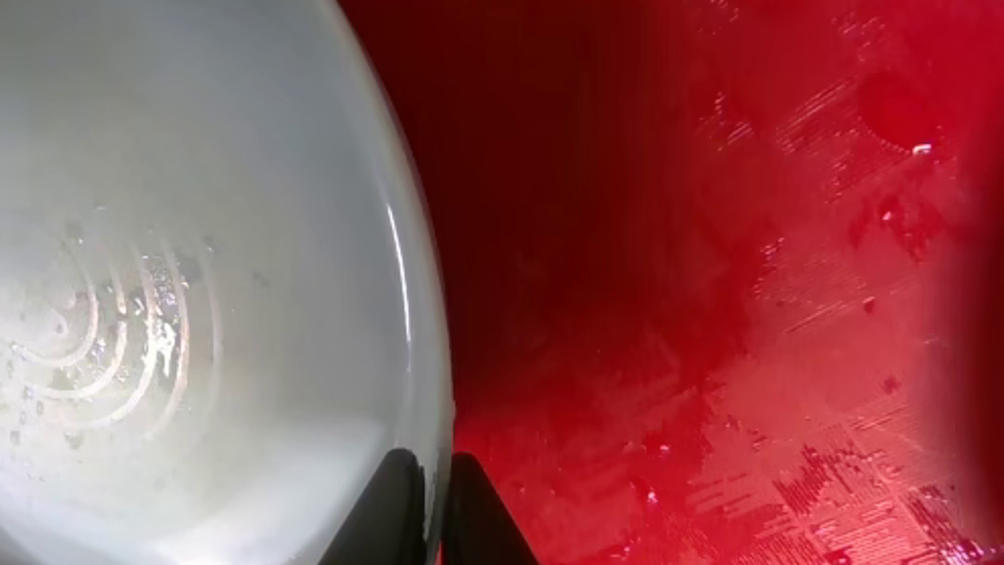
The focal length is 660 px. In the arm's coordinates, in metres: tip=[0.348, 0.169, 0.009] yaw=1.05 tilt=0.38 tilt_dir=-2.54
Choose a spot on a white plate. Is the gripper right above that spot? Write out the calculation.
White plate: pixel (183, 281)
Where the gripper would land: (452, 442)
Gap right in the picture ≈ -0.049 m
Gap up in the picture ≈ 0.021 m
Picture right, in the arm's axes = (cos(yaw), sin(yaw)) = (cos(1.05), sin(1.05)) = (0.498, 0.867)
Picture up, in the arm's axes = (-sin(yaw), cos(yaw)) = (-0.867, 0.498)
Move = gap right × picture right + gap up × picture up = -0.049 × (0.498, 0.867) + 0.021 × (-0.867, 0.498) = (-0.043, -0.032) m
Target = tip + move = (0.348, 0.169) + (-0.043, -0.032) = (0.305, 0.137) m
Length of the move = √((-0.043)² + (-0.032)²) = 0.054 m
Lined up (within 0.02 m)? 0.054 ≥ 0.02, so no
